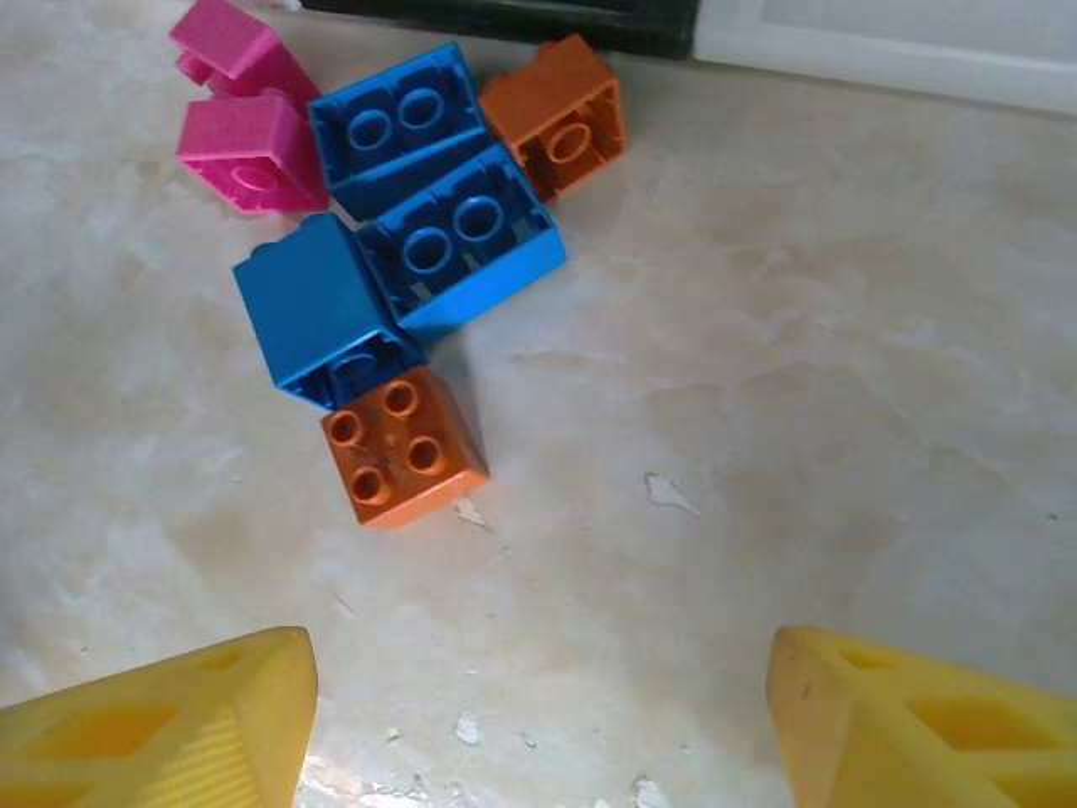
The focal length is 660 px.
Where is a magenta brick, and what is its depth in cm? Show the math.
Position in the image: (253, 150)
Opposite edges: (183, 162), (315, 150)
Size in the image = √((315 - 183)² + (162 - 150)²) = 133 px
Real size ≈ 3.8 cm
Depth = focal length × real size / size in the image = 660 × 3.8 / 133 = 18.9 cm
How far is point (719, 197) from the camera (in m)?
0.19
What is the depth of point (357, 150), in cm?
18.8
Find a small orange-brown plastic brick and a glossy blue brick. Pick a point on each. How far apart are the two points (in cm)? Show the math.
Small orange-brown plastic brick: pixel (556, 113), depth ≈ 16.5 cm
Glossy blue brick: pixel (330, 340), depth ≈ 16.4 cm
Gap across the image ≈ 8.0 cm
Depth gap = 16.5 - 16.4 = 0.1 cm
Distance = √(gap across the image² + depth gap²) = √(8.0² + 0.1²) = 8.0 cm
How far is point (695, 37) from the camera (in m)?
0.16
